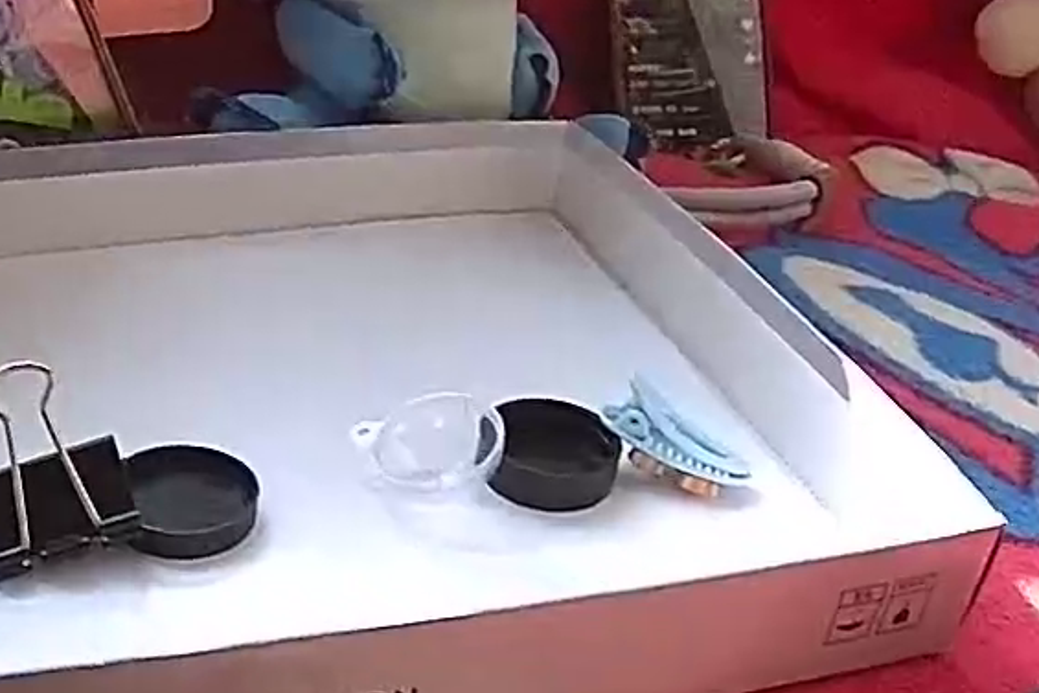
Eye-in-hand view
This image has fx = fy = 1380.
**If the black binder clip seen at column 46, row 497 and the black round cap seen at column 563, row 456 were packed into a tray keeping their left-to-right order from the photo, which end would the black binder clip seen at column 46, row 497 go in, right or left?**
left

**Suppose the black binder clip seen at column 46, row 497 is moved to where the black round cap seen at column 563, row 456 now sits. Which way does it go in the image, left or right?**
right

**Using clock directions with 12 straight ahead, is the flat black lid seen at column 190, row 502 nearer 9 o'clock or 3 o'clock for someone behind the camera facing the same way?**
9 o'clock

